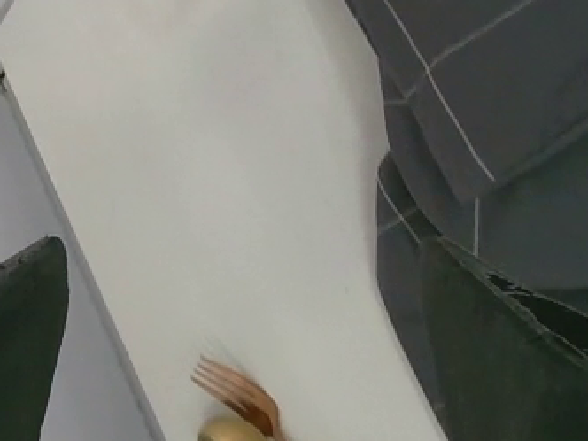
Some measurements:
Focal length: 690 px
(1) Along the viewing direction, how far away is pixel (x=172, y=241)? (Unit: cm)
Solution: Roughly 46.7 cm.
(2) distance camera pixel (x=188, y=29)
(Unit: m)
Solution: Roughly 0.459 m.
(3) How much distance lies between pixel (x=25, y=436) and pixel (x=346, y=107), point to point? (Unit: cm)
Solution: Roughly 29.2 cm.
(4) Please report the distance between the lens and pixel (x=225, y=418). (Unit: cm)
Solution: Roughly 41.4 cm.
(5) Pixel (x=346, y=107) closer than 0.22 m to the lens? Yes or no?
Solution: No.
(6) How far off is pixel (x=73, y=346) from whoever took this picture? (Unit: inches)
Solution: Roughly 21.4 in.
